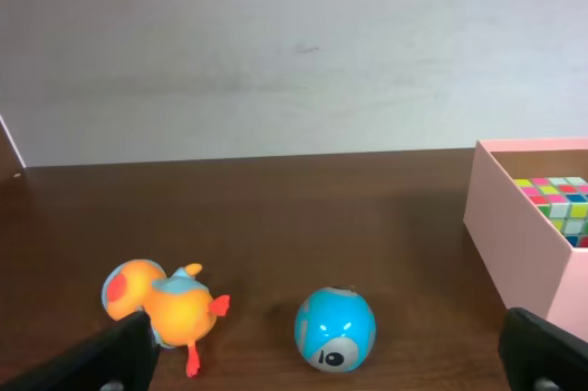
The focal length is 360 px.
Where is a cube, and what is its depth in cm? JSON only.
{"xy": [565, 196], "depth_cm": 35.6}
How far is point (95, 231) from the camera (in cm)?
44.8
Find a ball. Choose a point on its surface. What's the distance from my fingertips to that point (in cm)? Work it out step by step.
Where the fingertips would meet: pixel (328, 329), depth ≈ 9.5 cm
Ball: pixel (334, 318), depth ≈ 24.4 cm
Ahead = object depth − fingertip depth = 24.4 − 9.5 = 14.9 cm
Right of the fingertips ≈ 0.3 cm
Down from the fingertips ≈ 4.5 cm
Straight-line distance = √(ahead² + right² + down²) = √(14.9² + 0.3² + 4.5²) = 15.6 cm
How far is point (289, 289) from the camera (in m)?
0.35
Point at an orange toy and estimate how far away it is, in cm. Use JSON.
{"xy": [175, 300], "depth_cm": 27.3}
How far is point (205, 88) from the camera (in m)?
0.57
